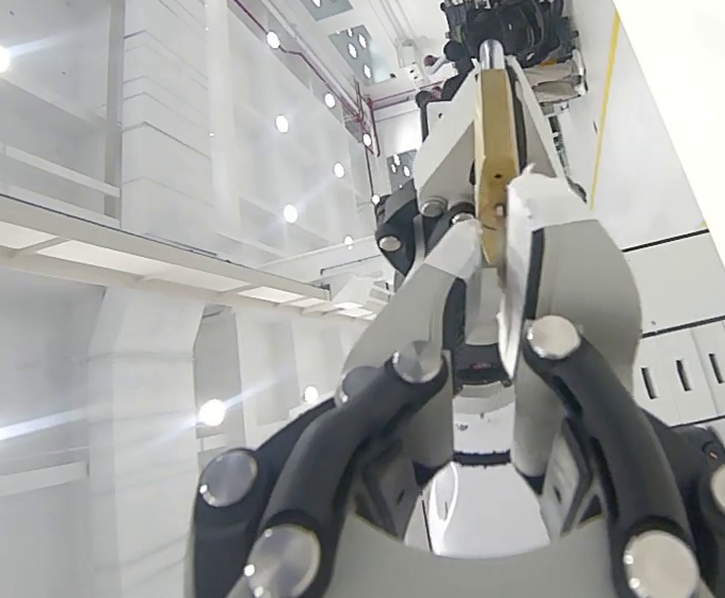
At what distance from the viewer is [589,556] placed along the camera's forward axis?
0.061m

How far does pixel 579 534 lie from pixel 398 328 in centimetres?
4.9

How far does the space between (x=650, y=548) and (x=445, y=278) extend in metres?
0.062

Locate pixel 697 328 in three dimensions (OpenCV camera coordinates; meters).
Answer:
(1.201, 0.123, 1.691)

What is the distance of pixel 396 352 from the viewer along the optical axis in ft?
0.327

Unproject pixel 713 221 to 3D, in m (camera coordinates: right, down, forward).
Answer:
(0.352, -0.074, 0.457)

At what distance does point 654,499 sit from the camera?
6.3 centimetres

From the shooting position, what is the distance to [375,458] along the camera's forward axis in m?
0.085

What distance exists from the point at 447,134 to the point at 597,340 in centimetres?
9.4

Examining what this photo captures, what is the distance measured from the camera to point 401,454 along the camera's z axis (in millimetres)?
90

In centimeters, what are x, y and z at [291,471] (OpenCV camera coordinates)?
(-0.9, 2.4, 7.7)

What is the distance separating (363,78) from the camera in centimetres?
626.9

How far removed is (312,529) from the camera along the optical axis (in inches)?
2.73

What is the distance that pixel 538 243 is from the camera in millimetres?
93

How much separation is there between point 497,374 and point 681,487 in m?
0.186

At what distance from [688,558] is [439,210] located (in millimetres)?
139

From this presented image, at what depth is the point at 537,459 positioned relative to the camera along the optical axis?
3.73 inches

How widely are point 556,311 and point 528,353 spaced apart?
0.012 metres
